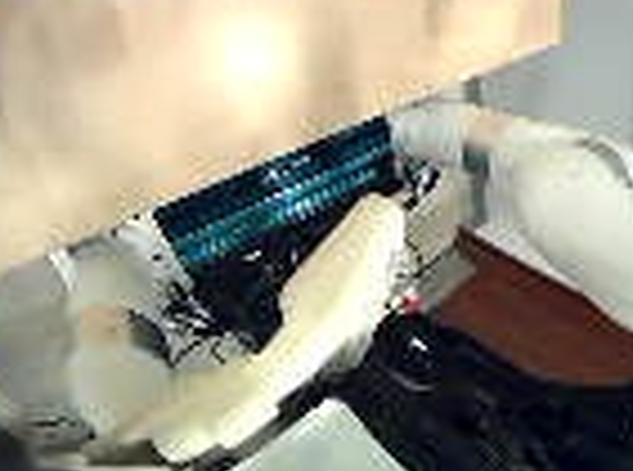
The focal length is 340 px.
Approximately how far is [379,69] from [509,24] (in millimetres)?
284

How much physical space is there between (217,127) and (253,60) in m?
0.073

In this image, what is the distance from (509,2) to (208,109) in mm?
483

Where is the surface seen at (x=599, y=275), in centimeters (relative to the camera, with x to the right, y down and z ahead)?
(21.8, 5.5, 22.7)

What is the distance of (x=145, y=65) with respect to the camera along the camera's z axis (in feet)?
0.889

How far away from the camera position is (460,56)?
406mm

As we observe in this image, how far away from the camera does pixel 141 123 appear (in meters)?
0.297

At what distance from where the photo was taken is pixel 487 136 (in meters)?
0.351

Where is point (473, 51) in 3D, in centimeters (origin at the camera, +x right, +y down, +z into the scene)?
(22.3, -26.2, 41.2)

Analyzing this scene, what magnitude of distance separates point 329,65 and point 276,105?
72 mm

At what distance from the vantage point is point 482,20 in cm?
39.0

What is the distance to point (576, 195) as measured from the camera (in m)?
0.237

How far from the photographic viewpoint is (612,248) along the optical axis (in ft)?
0.693

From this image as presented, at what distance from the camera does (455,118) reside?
15.53 inches

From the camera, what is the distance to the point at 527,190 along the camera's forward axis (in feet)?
0.905

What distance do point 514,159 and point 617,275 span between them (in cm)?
15.9

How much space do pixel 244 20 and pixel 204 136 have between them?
0.115 m

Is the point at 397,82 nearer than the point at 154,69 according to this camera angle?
No

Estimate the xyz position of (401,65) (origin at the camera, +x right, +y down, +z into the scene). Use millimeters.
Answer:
(97, -204, 373)
